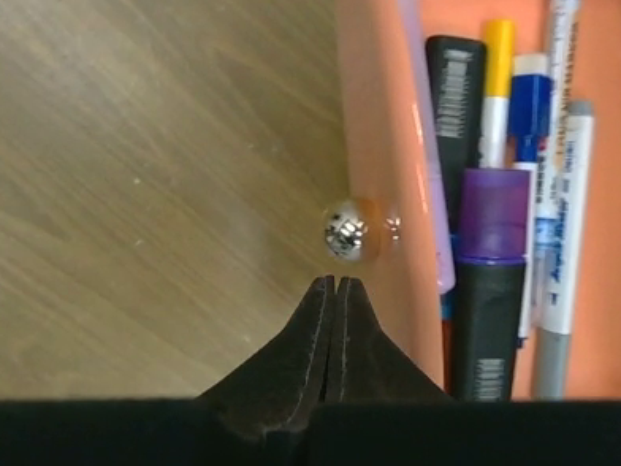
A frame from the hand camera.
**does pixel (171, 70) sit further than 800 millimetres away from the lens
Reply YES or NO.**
NO.

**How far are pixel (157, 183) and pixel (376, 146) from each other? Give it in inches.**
9.2 inches.

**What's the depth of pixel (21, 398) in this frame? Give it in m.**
0.390 metres.

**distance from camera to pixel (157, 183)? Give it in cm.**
39.5 centimetres.

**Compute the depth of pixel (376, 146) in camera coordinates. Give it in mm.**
193 millimetres.

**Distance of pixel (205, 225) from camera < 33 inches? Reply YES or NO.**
YES.

